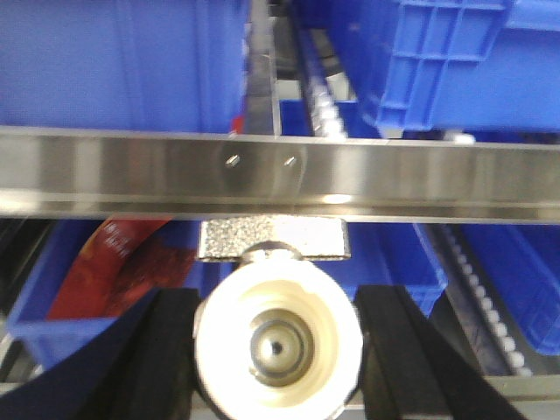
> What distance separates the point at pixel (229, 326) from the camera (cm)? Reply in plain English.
About 9.7 cm from the camera.
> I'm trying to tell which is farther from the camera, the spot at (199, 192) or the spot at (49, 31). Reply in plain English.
That would be the spot at (199, 192).
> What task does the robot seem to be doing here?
It seems to be reaching toward storage shelving, perhaps to pick or place an item.
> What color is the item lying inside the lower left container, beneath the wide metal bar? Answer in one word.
Red
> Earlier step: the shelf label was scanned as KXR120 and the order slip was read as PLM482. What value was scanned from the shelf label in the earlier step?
The shelf label was scanned as KXR120.
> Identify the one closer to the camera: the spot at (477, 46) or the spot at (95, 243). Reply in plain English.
Closer: the spot at (477, 46)
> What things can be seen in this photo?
There are blue bins, silver metal rails, a reddish item, a speckled metal piece and a round white part with a tan center.
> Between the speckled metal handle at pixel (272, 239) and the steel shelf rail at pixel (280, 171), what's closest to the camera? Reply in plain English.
It's the speckled metal handle.
